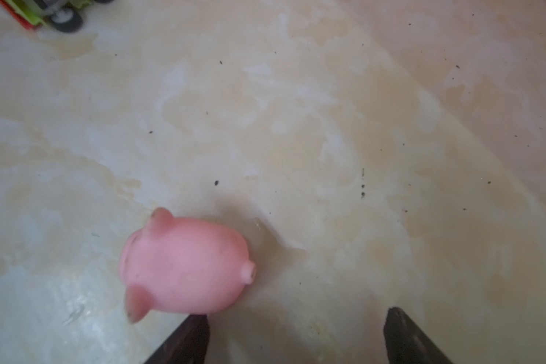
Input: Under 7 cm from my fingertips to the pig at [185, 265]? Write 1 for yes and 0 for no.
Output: 1
